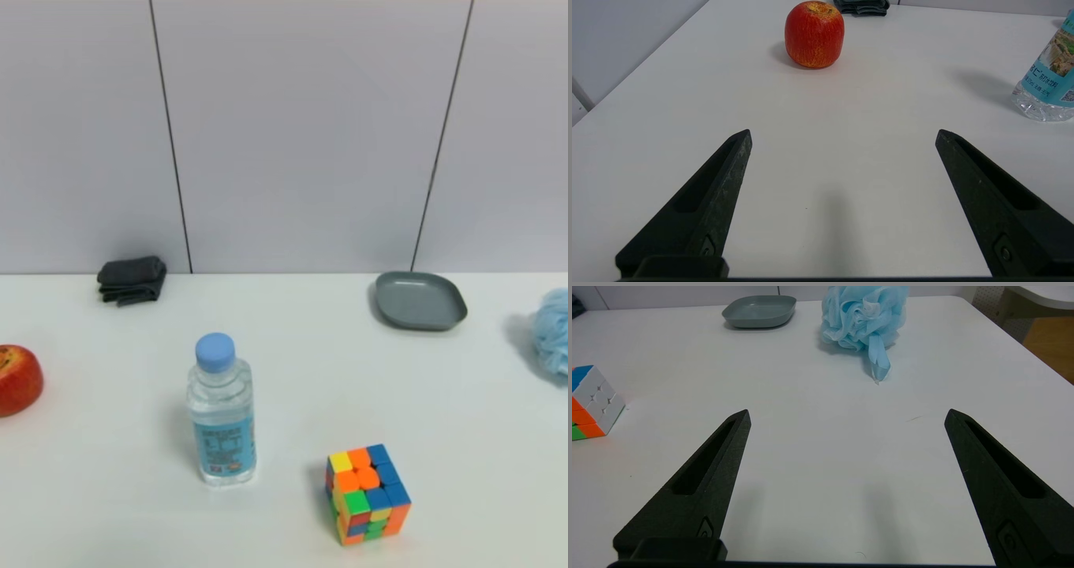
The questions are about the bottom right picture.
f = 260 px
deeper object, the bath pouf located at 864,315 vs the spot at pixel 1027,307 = spot at pixel 1027,307
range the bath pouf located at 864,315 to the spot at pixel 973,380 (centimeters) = 16.3
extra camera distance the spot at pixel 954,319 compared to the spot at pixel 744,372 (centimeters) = 11.0
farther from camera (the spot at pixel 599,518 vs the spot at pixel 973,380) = spot at pixel 973,380
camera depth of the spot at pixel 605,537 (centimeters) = 19.2
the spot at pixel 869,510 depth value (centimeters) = 19.9
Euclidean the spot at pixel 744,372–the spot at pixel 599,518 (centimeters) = 22.6
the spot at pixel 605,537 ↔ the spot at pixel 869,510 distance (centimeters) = 20.3
